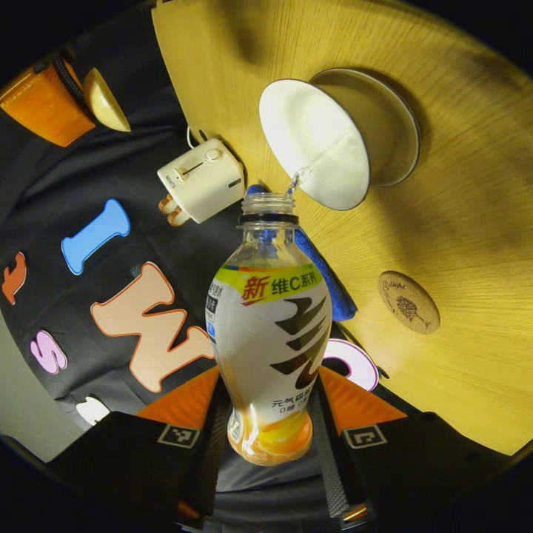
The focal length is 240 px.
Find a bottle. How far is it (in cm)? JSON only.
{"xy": [267, 300], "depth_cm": 8.7}
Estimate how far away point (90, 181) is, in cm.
56.4
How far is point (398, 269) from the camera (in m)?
0.233
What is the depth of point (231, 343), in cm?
9.1
